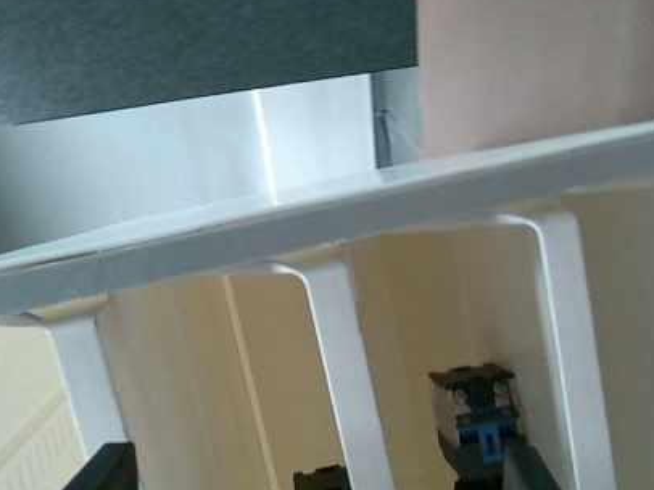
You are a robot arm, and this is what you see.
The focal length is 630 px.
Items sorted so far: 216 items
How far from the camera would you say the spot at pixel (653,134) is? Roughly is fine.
165mm
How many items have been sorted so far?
216 items
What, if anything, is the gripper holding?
Nothing visible
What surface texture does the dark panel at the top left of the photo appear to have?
Finely mottled or speckled
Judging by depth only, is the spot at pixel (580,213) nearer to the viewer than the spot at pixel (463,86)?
Yep
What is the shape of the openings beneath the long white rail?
The openings are tall, with straight sides and rounded upper corners.
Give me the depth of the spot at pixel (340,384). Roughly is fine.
171mm
